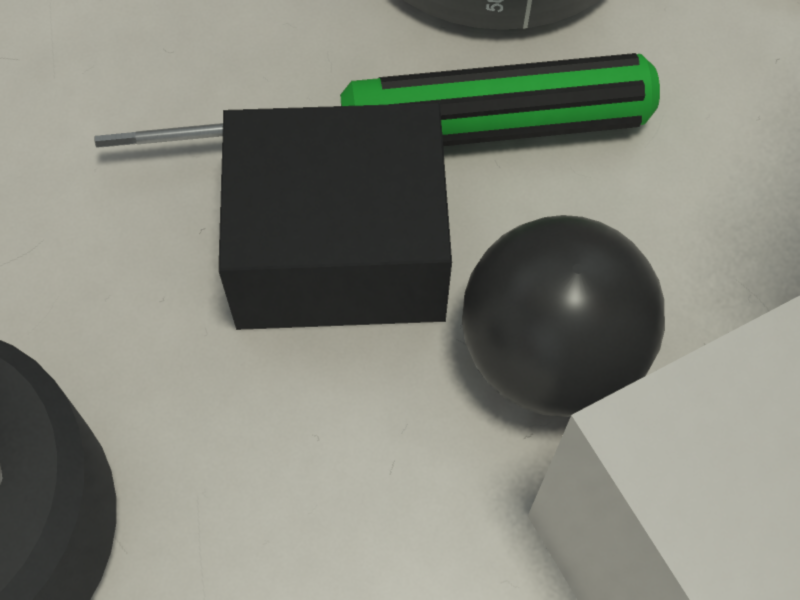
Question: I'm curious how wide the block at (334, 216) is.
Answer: Approximately 4.8 centimetres.

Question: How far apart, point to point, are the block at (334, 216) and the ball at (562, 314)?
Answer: Estimated: 5.4 centimetres.

